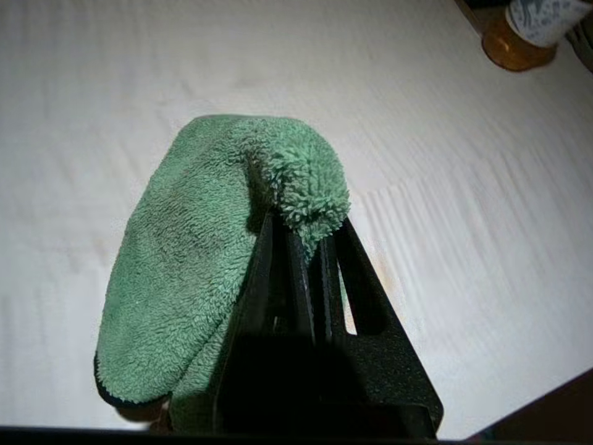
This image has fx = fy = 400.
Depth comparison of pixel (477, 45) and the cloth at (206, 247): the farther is pixel (477, 45).
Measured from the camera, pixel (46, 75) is three hundred nineteen millimetres away.
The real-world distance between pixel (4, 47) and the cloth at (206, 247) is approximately three hundred twenty-four millimetres.
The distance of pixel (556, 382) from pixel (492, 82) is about three hundred six millimetres.
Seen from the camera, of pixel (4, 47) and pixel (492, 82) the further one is pixel (492, 82).
